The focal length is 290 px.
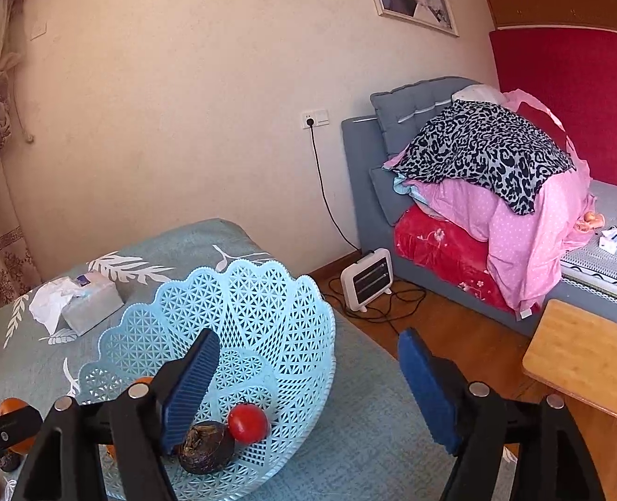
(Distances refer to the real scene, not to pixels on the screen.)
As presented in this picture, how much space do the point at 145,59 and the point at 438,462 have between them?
147.5 centimetres

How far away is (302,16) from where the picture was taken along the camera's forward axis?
3.938ft

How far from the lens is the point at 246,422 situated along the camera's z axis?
0.15 metres

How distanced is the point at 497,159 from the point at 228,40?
4.251ft

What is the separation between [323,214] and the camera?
1.62m

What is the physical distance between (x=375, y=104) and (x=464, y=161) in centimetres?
58.9

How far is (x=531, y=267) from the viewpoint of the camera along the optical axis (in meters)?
0.80

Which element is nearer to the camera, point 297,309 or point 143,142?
point 297,309

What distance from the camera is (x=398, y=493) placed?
0.11 metres

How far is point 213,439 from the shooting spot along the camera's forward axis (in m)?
0.14

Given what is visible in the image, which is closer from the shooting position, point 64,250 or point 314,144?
point 64,250

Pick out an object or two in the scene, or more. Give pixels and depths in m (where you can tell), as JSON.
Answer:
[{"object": "wooden stool", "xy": [599, 368]}, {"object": "dark fruit", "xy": [207, 447], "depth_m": 0.135}, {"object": "white floor heater", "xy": [367, 279], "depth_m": 1.392}]

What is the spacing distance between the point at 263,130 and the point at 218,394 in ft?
4.32

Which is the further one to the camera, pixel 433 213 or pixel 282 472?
pixel 433 213

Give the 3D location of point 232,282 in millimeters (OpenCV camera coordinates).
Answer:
(-70, 29, 259)

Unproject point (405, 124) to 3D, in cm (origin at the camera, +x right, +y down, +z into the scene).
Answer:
(53.0, -69.5, 140.9)

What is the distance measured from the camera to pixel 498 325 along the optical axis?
1.08 metres

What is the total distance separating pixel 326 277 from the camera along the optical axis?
5.645 ft
